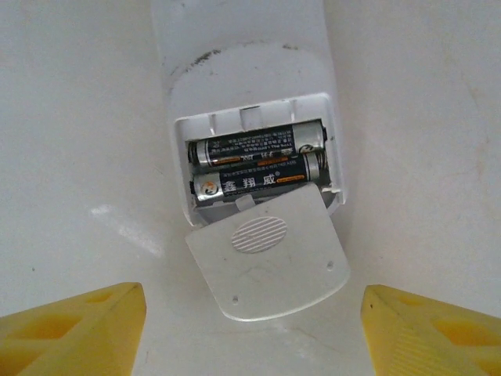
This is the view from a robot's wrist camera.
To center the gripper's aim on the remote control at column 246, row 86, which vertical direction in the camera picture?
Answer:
up
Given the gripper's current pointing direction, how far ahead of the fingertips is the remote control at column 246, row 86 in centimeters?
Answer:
2.8
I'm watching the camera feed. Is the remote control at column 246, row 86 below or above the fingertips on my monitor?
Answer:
above
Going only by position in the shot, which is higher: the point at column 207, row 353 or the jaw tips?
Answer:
the jaw tips
